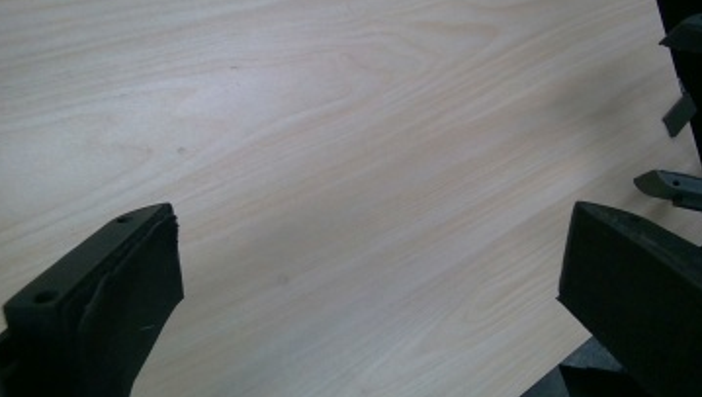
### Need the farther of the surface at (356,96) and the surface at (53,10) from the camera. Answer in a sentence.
The surface at (356,96), it's more distant.

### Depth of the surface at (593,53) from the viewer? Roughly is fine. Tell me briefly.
Roughly 34 cm.

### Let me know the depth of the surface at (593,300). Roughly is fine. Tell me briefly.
About 9 cm from the camera.

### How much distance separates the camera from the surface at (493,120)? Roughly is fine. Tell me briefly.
Maybe 29 cm.

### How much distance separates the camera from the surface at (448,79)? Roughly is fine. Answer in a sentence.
Its depth is about 28 cm.

